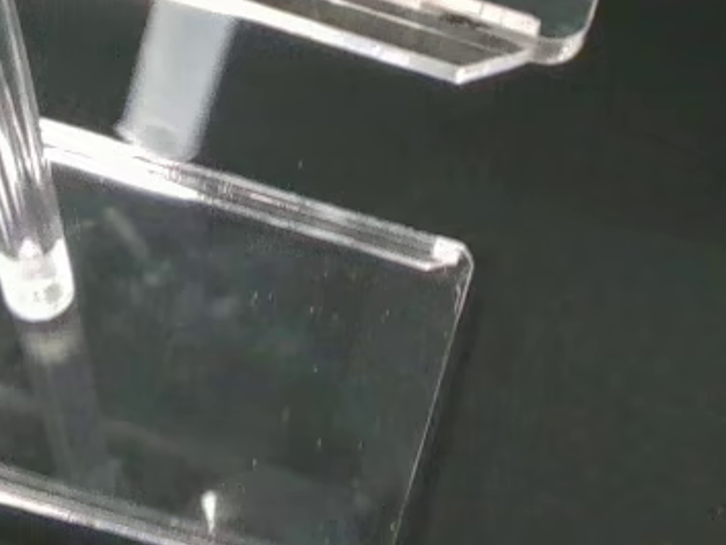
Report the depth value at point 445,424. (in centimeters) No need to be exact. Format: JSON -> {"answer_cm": 31}
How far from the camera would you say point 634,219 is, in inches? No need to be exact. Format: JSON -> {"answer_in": 14}
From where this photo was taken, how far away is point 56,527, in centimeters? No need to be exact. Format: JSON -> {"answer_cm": 29}
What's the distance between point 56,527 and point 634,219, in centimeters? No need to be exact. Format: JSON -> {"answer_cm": 17}
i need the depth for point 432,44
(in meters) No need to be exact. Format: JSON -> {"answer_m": 0.14}
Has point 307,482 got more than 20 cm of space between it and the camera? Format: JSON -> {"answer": true}
